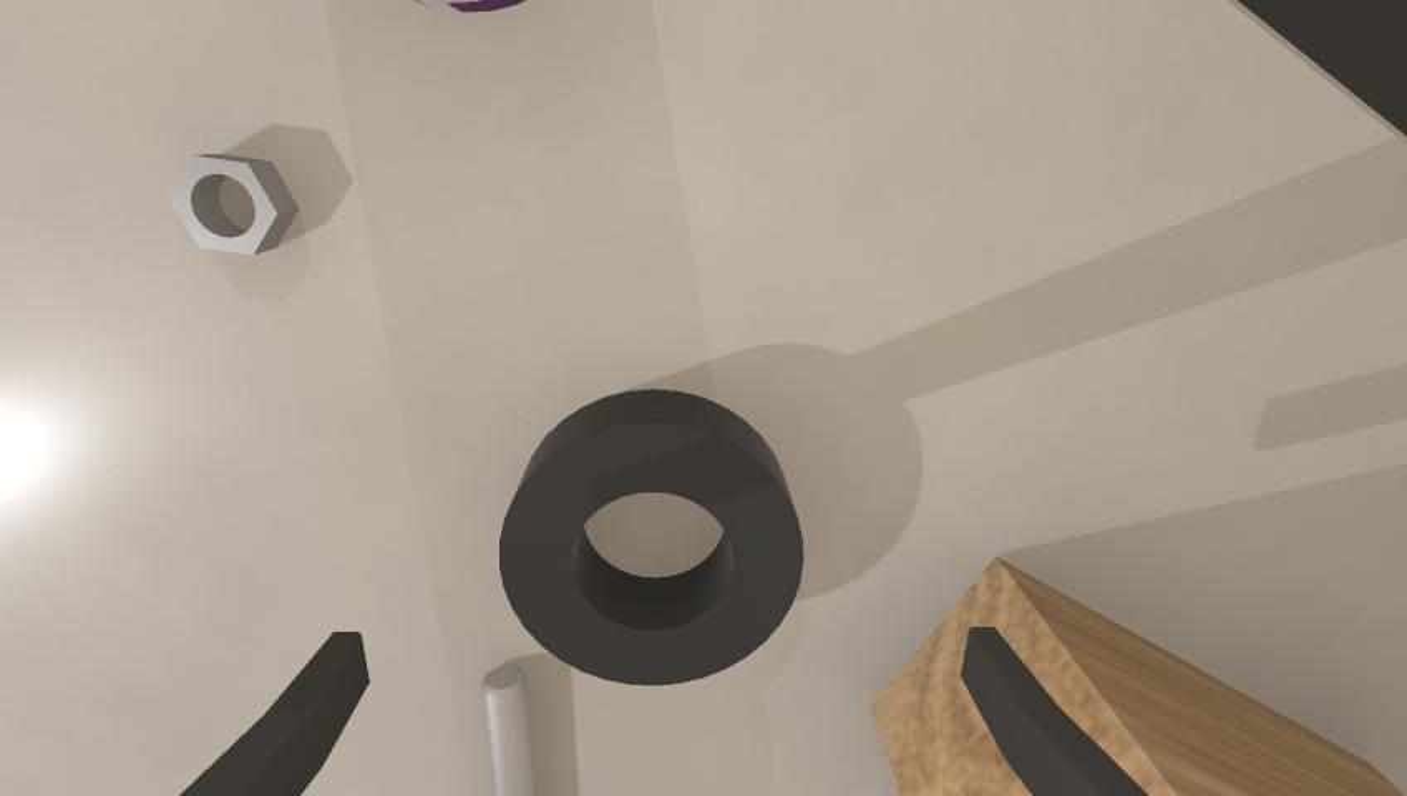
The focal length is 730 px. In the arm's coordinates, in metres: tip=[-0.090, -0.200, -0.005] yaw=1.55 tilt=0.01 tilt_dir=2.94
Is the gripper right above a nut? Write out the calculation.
Nut: at (211, 216)
Spot straight below the gripper: (671, 516)
Gap right in the picture ≈ -0.083 m
Gap up in the picture ≈ 0.065 m
Picture right, in the arm's axes = (cos(yaw), sin(yaw)) = (cos(1.55), sin(1.55)) = (0.021, 1.000)
Picture up, in the arm's axes = (-sin(yaw), cos(yaw)) = (-1.000, 0.021)
Move = gap right × picture right + gap up × picture up = -0.083 × (0.021, 1.000) + 0.065 × (-1.000, 0.021) = (-0.067, -0.082) m
New position = tip + move = (-0.090, -0.200) + (-0.067, -0.082) = (-0.157, -0.282) m
Distance to move = √((-0.067)² + (-0.082)²) = 0.106 m
Lined up (within 0.02 m)? 0.106 ≥ 0.02, so no
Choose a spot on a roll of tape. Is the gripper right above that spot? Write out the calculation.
Roll of tape: at (637, 609)
Spot straight below the gripper: (671, 516)
Gap right in the picture ≈ -0.007 m
Gap up in the picture ≈ -0.015 m
Picture right, in the arm's axes = (cos(yaw), sin(yaw)) = (cos(1.55), sin(1.55)) = (0.021, 1.000)
Picture up, in the arm's axes = (-sin(yaw), cos(yaw)) = (-1.000, 0.021)
Move = gap right × picture right + gap up × picture up = -0.007 × (0.021, 1.000) + (-0.015) × (-1.000, 0.021) = (0.015, -0.007) m
New position = tip + move = (-0.090, -0.200) + (0.015, -0.007) = (-0.075, -0.207) m
Distance to move = √(0.015² + (-0.007)²) = 0.017 m
Lined up (within 0.02 m)? 0.017 < 0.02, so yes
